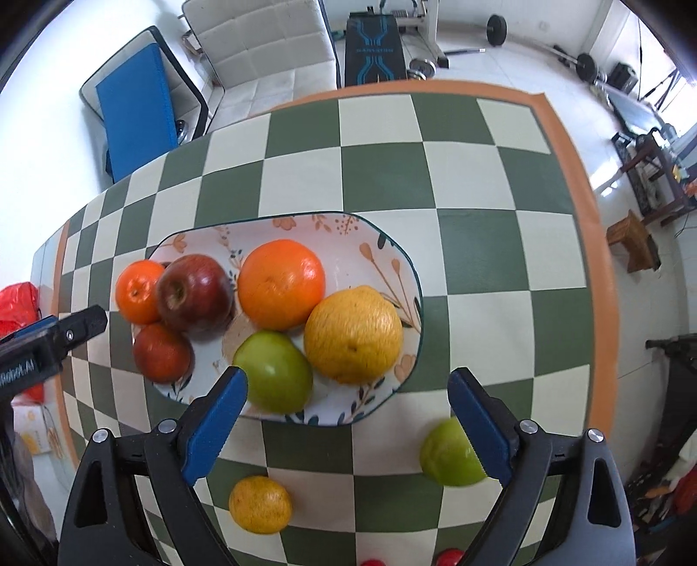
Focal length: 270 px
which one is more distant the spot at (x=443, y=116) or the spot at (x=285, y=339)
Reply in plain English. Depth comparison of the spot at (x=443, y=116) and the spot at (x=285, y=339): the farther is the spot at (x=443, y=116).
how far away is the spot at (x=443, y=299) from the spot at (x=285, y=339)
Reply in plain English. The Euclidean distance from the spot at (x=285, y=339) to the spot at (x=443, y=299) measures 12.3 centimeters.
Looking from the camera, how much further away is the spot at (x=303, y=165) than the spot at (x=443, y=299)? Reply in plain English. From the camera, the spot at (x=303, y=165) is more distant than the spot at (x=443, y=299) by 3.2 centimeters.
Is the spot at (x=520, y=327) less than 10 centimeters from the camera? no
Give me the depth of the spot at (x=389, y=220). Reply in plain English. Along the camera's viewing axis, the spot at (x=389, y=220) is 21.7 centimeters out.
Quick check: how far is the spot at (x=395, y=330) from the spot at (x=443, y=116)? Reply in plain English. The distance from the spot at (x=395, y=330) to the spot at (x=443, y=116) is 23.1 centimeters.
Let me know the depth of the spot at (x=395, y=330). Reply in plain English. The z-distance from the camera to the spot at (x=395, y=330) is 15.3 centimeters.
